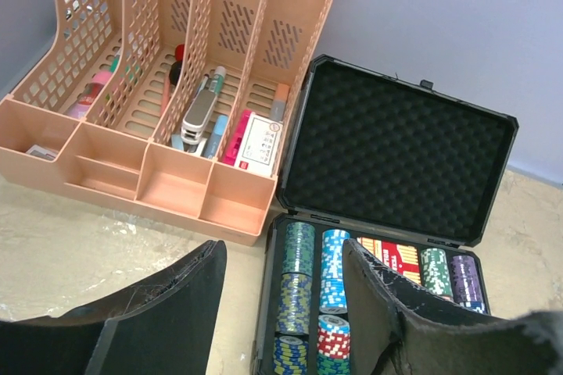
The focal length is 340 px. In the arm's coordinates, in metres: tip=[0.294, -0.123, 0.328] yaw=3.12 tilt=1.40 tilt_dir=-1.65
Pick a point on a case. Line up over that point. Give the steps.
Case: pixel (396, 162)
Going straight down, the gripper lands at: (214, 345)
Gap right in the picture ≈ 0.223 m
Gap up in the picture ≈ 0.245 m
Picture right, in the arm's axes = (cos(yaw), sin(yaw)) = (cos(3.12), sin(3.12)) = (-1.000, 0.022)
Picture up, in the arm's axes = (-sin(yaw), cos(yaw)) = (-0.022, -1.000)
Move = gap right × picture right + gap up × picture up = 0.223 × (-1.000, 0.022) + 0.245 × (-0.022, -1.000) = (-0.228, -0.240) m
Goal = tip + move = (0.294, -0.123) + (-0.228, -0.240) = (0.066, -0.363) m
Length of the move = √((-0.228)² + (-0.240)²) = 0.331 m
Lined up to begin with (within 0.02 m)? 0.331 ≥ 0.02, so no
